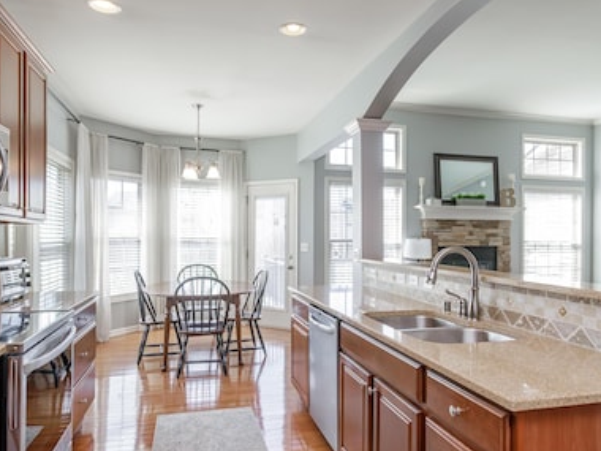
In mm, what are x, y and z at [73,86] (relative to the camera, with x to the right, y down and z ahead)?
(-2079, -1276, 4408)

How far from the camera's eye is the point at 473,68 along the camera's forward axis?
4.54 metres

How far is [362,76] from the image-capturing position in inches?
152

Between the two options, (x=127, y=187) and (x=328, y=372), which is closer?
(x=328, y=372)

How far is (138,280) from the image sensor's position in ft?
15.3

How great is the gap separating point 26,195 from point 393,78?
2.47 meters

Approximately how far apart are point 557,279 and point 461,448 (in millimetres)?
1221

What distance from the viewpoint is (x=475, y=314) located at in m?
2.30

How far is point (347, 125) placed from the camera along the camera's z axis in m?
4.15

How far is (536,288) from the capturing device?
1935 mm

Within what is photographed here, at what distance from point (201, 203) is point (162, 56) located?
3.00 m

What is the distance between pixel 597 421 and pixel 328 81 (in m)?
3.53

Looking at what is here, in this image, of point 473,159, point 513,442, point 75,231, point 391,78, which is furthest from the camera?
point 473,159

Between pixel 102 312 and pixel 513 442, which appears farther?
pixel 102 312

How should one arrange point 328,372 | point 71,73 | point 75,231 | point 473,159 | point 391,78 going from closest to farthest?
point 328,372
point 391,78
point 71,73
point 75,231
point 473,159

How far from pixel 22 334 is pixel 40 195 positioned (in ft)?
4.93

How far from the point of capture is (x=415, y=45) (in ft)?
9.63

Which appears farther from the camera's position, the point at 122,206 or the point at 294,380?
the point at 122,206

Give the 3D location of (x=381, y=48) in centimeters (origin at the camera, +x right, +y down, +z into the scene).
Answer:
(59, -128, 342)

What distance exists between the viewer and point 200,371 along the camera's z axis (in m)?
4.45

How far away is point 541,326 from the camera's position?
6.42 ft

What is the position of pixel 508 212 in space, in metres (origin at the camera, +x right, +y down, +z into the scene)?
(2.75, -0.17, 6.15)

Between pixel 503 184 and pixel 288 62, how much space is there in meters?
3.89
